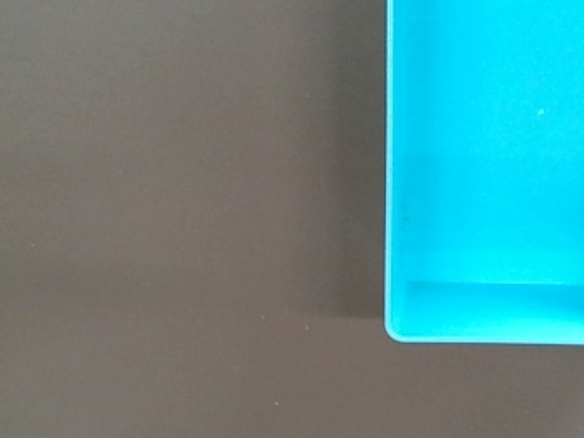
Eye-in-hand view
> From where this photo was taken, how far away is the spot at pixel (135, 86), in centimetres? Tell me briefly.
The camera sees the spot at pixel (135, 86) at a depth of 57.8 centimetres.
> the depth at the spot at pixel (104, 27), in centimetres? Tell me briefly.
The spot at pixel (104, 27) appears at a camera distance of 56.9 centimetres.
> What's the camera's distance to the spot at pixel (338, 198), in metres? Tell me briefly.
The depth of the spot at pixel (338, 198) is 0.573 metres.
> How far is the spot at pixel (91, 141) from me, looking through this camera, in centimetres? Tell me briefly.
Looking through the camera, the spot at pixel (91, 141) is about 59.8 centimetres away.
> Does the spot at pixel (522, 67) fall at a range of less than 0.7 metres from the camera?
Yep.
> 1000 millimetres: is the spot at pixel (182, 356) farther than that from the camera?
Nope.
